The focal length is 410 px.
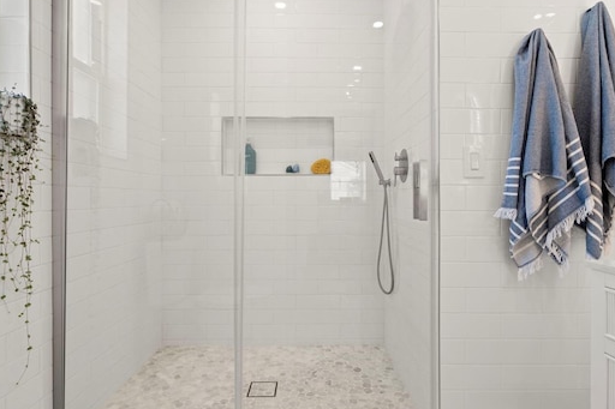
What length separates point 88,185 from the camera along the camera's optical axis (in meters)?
1.80

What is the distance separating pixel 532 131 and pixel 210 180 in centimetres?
133

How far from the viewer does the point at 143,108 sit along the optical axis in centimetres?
183

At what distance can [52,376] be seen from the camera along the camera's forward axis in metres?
1.78

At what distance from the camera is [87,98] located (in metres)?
1.80

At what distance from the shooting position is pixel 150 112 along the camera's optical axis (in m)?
1.82

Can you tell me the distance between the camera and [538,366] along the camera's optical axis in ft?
5.62

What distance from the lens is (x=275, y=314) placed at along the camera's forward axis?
188 cm

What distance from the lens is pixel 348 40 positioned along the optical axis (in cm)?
186

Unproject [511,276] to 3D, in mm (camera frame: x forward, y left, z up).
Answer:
(1705, -850, -300)

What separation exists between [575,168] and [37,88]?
214cm

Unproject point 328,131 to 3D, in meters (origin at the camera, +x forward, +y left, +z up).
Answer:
(1.87, -0.10, 0.34)

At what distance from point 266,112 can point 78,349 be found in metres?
1.32

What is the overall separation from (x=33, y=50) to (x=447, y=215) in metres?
1.79

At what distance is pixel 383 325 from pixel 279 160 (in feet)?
3.00

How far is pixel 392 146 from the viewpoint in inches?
74.0

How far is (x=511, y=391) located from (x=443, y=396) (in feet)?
0.92

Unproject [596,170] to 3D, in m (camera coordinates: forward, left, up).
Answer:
(1.58, -1.13, 0.13)
